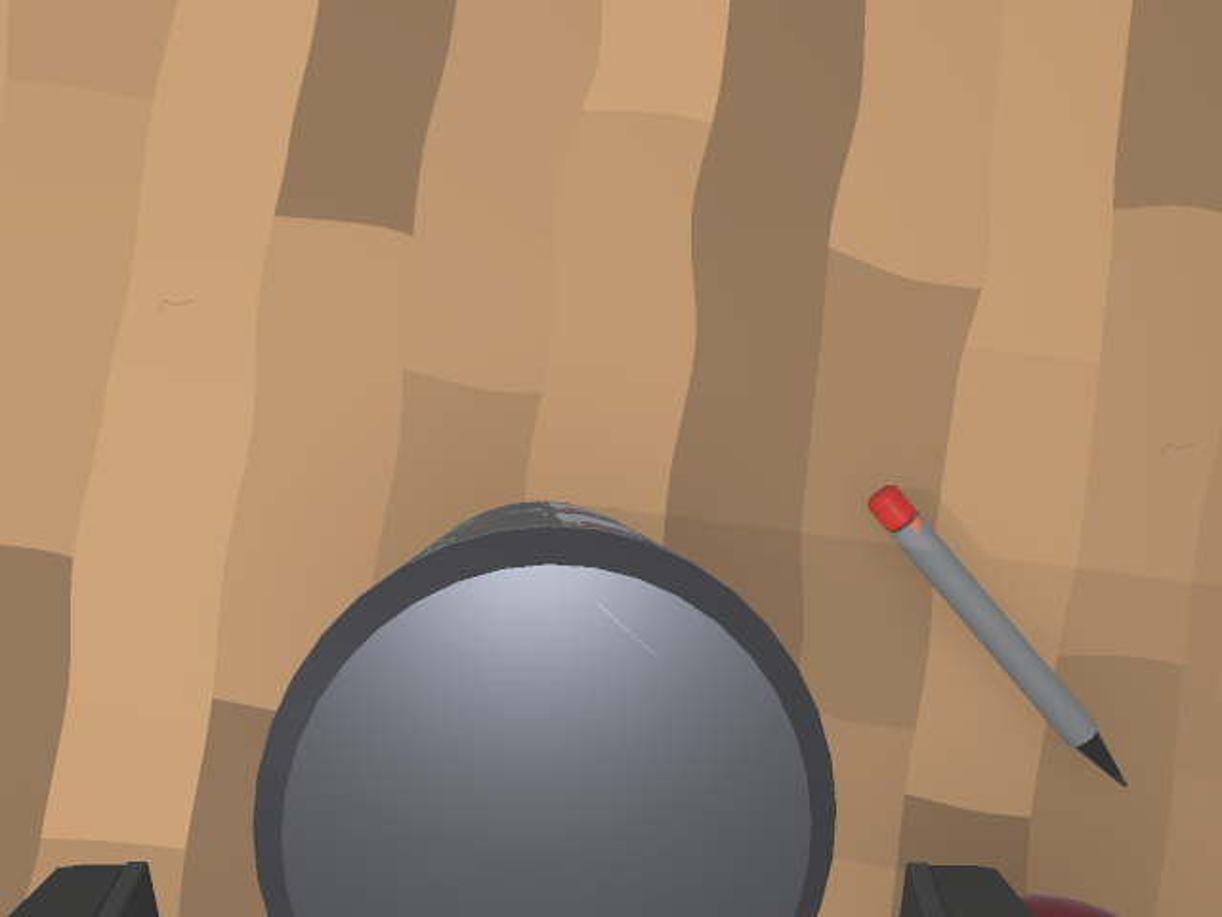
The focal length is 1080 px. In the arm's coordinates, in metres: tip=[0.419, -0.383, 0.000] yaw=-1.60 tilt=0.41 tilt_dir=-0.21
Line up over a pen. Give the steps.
Pen: pixel (991, 627)
Spot straight below the gripper: (528, 884)
Offset right in the picture ≈ 0.103 m
Offset up in the picture ≈ 0.013 m
Picture right, in the arm's axes = (cos(yaw), sin(yaw)) = (cos(-1.60), sin(-1.60)) = (-0.029, -1.000)
Picture up, in the arm's axes = (-sin(yaw), cos(yaw)) = (1.000, -0.029)
Move = offset right · picture right + offset up · picture up = 0.103 · (-0.029, -1.000) + 0.013 · (1.000, -0.029) = (0.010, -0.103) m
New position = tip + move = (0.419, -0.383) + (0.010, -0.103) = (0.429, -0.486) m
Length of the move = √(0.010² + (-0.103)²) = 0.103 m
Lined up before moving (within 0.02 m)? 0.103 ≥ 0.02, so no
